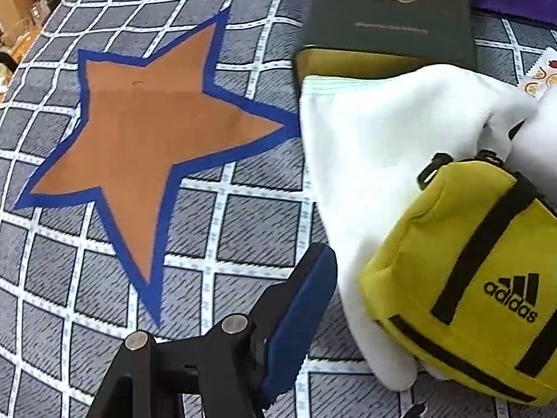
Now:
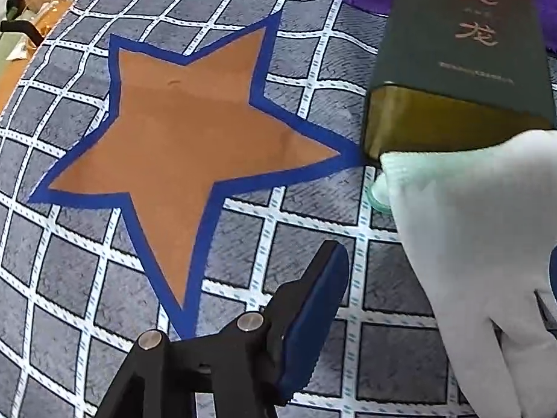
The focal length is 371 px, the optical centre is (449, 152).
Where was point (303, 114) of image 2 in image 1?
[250, 95]
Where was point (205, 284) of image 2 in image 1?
[167, 258]
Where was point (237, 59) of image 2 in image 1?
[191, 54]
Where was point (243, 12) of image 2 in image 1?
[196, 13]
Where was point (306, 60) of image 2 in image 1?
[252, 46]
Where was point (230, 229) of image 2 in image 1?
[187, 205]
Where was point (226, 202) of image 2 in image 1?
[183, 182]
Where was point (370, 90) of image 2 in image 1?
[294, 56]
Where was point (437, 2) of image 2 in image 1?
out of view
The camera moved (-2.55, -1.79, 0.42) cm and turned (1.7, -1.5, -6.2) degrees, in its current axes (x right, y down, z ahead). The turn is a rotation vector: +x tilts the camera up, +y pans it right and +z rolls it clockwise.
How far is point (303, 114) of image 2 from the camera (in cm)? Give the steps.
In image 1: (250, 95)
Lens distortion: too large to triangulate
Estimated depth ≈ 18.5 cm
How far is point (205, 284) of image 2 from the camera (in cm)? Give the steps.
In image 1: (167, 258)
Lens distortion: too large to triangulate
Estimated depth ≈ 12.6 cm
